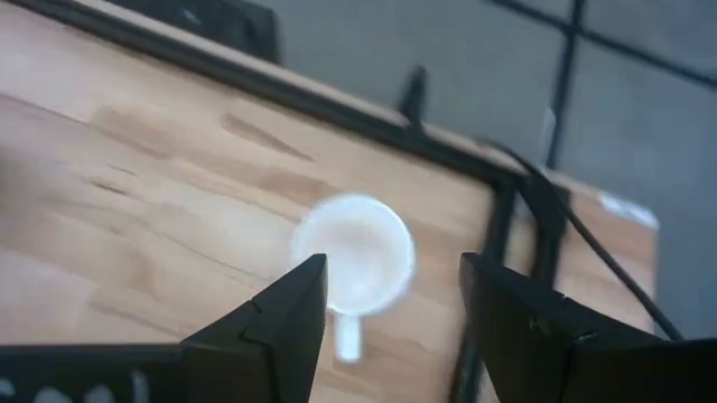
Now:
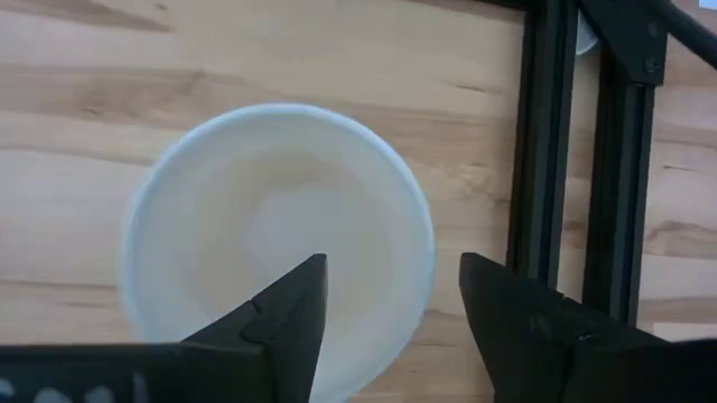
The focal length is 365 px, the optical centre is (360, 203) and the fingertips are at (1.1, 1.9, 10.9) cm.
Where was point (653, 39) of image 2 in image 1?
[560, 215]
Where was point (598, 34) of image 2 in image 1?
[530, 208]
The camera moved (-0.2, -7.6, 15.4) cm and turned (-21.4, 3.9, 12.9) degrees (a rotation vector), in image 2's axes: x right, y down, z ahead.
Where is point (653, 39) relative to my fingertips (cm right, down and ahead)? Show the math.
Same point in image 1: (560, 215)
Lens distortion: small
With the camera's turn undone = (560, 215) rotated by (21.4, -3.9, -12.9) degrees = (525, 31)
Parallax in x = 525 − 653 = -128 px
Pixels from centre = 525 − 360 = 165 px
Depth = (focal length × move right − pixels from centre × move ahead) / parallax = (365 × (-0.2) − 165 × 15.4) / (-128) = (-73 − 2541) / (-128) = -2614 / (-128) = 20.4 cm
Right of the camera ≈ 16.6 cm
Down from the camera ≈ -9.3 cm
Offset = (right, down, depth) − fingertips = (16.6, -9.3, 20.4) − (1.1, 1.9, 10.9) = (15.5, -11.2, 9.5) cm
Between the fingers? no
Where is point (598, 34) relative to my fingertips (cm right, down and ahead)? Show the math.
Same point in image 1: (530, 208)
Lens distortion: small
With the camera's turn undone = (530, 208) rotated by (21.4, -3.9, -12.9) degrees = (495, 30)
Parallax in x = 495 − 598 = -103 px
Pixels from centre = 495 − 360 = 135 px
Depth = (focal length × move right − pixels from centre × move ahead) / parallax = (365 × (-0.2) − 135 × 15.4) / (-103) = (-73 − 2079) / (-103) = -2152 / (-103) = 20.9 cm
Right of the camera ≈ 13.9 cm
Down from the camera ≈ -9.8 cm
Offset = (right, down, depth) − fingertips = (13.9, -9.8, 20.9) − (1.1, 1.9, 10.9) = (12.8, -11.7, 10.0) cm
Between the fingers? no
